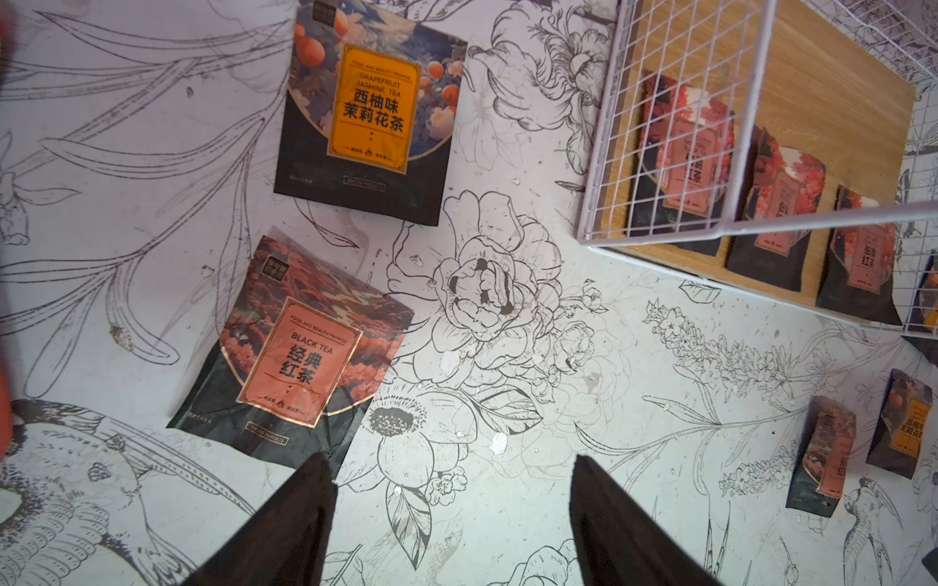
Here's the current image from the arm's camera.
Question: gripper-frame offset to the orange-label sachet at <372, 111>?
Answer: left: 0.039 m, up: 0.087 m, forward: 0.113 m

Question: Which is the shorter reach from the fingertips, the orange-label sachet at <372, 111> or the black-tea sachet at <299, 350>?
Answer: the black-tea sachet

